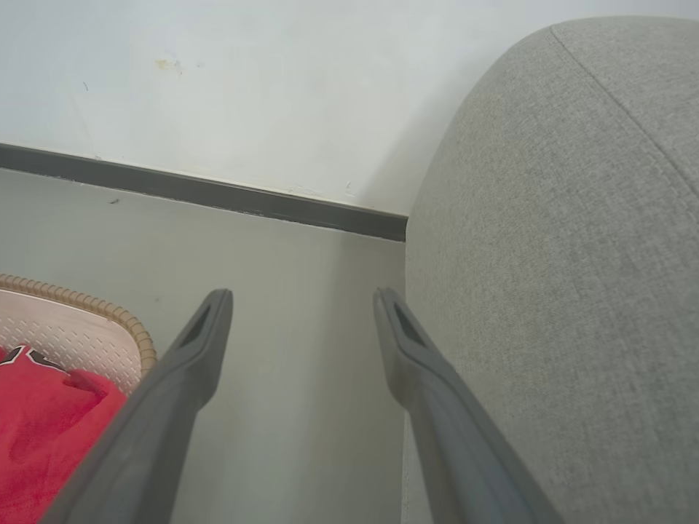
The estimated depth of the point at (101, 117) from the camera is 47 cm.
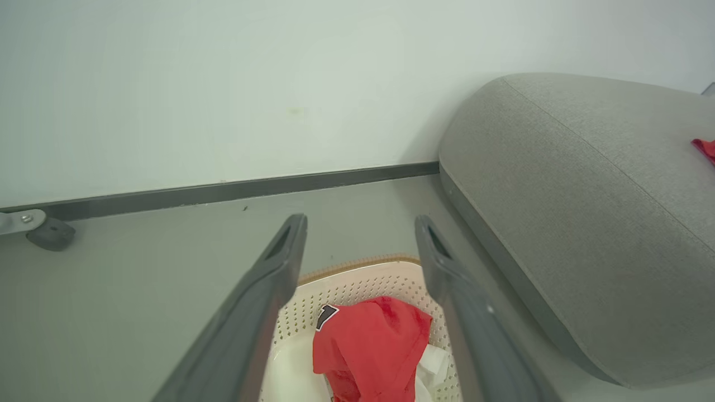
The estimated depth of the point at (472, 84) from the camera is 58 cm.
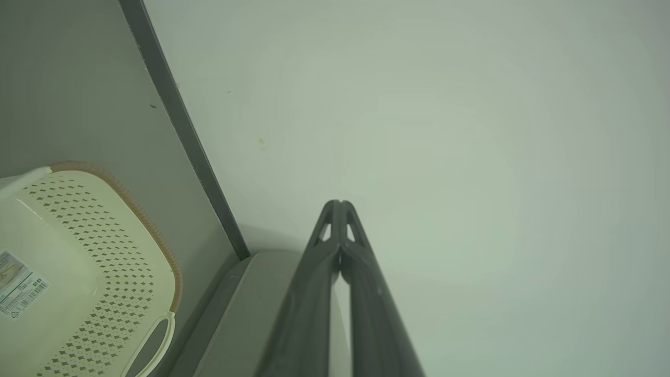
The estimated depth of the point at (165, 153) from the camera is 58 cm.
